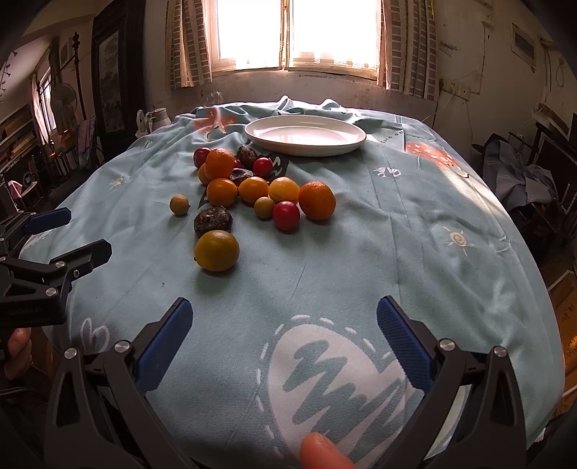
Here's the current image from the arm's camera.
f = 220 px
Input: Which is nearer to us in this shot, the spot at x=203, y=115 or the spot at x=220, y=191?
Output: the spot at x=220, y=191
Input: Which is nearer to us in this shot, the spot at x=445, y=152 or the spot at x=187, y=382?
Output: the spot at x=187, y=382
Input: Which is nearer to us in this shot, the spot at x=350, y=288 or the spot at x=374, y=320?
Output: the spot at x=374, y=320
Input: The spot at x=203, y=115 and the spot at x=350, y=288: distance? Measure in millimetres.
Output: 630 mm
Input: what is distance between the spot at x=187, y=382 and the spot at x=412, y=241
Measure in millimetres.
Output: 229 mm
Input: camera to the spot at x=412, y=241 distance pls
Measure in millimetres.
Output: 197 mm
